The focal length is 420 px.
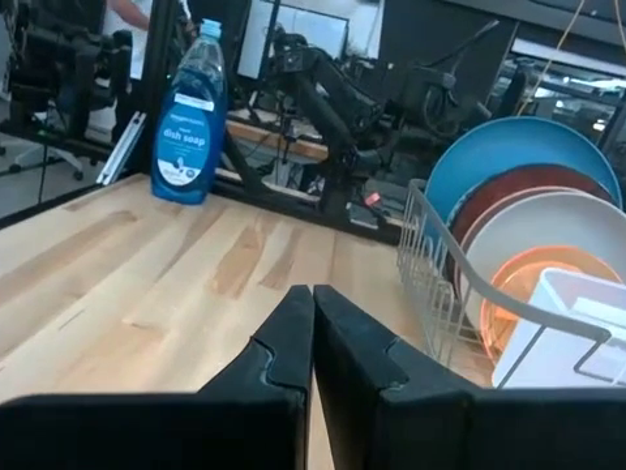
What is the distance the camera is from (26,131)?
0.743m

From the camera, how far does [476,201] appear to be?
522mm

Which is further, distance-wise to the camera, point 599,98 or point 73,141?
point 599,98

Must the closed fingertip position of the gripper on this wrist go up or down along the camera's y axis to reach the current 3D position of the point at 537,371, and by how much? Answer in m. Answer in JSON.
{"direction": "down", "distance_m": 0.072}

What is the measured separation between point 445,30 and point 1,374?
16.267 ft

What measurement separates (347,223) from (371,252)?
3.16 inches

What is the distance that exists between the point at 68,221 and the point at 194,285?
0.192 meters

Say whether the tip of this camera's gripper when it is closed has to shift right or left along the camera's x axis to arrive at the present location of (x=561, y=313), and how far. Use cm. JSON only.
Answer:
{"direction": "right", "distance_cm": 14.8}

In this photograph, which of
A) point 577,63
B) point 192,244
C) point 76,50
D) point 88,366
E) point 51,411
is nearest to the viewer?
point 51,411

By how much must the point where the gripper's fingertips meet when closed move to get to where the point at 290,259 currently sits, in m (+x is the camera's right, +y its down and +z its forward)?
(-0.035, 0.015, 0.477)

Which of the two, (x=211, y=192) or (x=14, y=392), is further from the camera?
(x=211, y=192)

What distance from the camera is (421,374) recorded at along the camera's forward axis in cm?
6.5

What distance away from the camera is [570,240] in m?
0.477

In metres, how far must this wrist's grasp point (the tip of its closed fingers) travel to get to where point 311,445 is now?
0.227

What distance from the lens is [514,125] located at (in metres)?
0.594

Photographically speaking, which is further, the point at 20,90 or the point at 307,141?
the point at 307,141

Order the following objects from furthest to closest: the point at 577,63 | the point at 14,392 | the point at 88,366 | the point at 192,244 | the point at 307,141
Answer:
the point at 577,63 > the point at 307,141 > the point at 192,244 > the point at 88,366 > the point at 14,392

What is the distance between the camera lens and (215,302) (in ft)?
1.419

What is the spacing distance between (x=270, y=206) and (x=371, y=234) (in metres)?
0.184

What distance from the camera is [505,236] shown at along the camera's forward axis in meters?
0.482

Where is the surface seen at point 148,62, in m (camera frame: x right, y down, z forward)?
(-0.273, -0.286, 0.680)

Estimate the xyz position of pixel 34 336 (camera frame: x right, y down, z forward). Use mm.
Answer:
(-213, 77, 309)

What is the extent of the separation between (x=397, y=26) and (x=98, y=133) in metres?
4.545

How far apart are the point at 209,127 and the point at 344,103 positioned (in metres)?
0.237

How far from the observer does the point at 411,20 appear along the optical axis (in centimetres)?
452.6

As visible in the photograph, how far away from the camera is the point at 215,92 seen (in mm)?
629

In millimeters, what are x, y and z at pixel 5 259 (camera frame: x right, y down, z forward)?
(-298, 23, 389)
